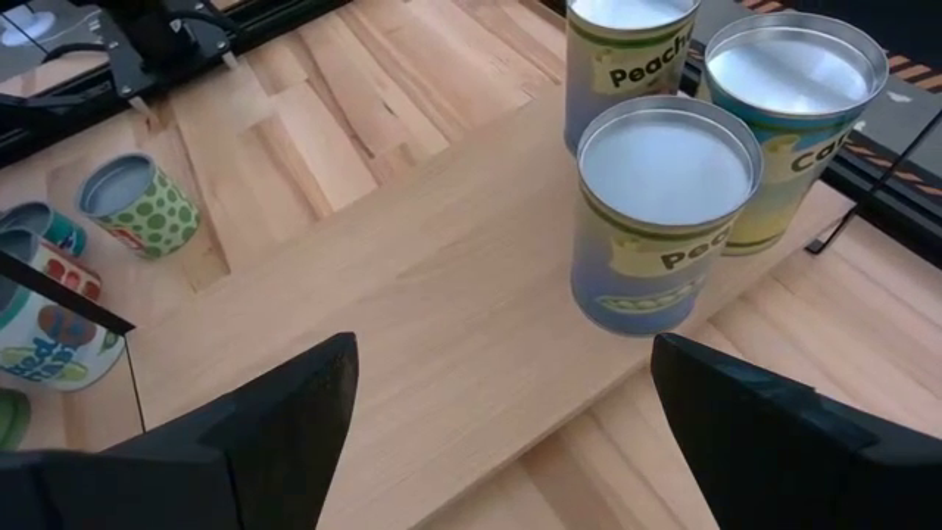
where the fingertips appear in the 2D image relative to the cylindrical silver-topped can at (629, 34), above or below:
Below
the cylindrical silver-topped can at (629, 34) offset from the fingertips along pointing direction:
16.0 cm
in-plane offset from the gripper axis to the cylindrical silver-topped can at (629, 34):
Right by 6.9 cm, up by 8.1 cm
